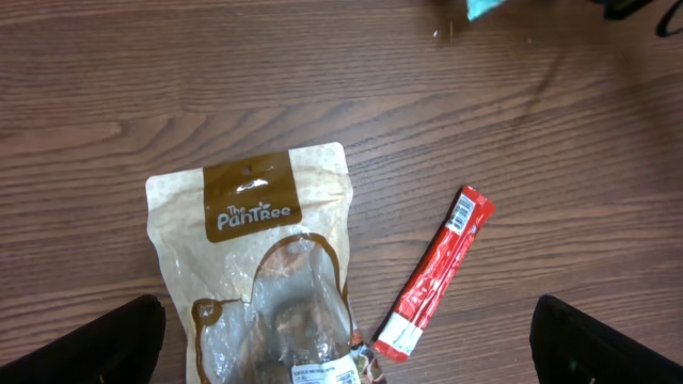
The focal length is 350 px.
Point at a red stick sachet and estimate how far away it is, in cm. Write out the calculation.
Position in the image: (423, 292)
Opposite edges: (386, 356), (479, 194)
Apparent size = √((479 - 386)² + (356 - 194)²) = 187 px
True size ≈ 15.7 cm
Distance = focal length × true size / apparent size = 350 × 15.7 / 187 = 29.4 cm
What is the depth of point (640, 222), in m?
0.335
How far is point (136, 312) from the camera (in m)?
0.084
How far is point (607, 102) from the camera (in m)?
0.340
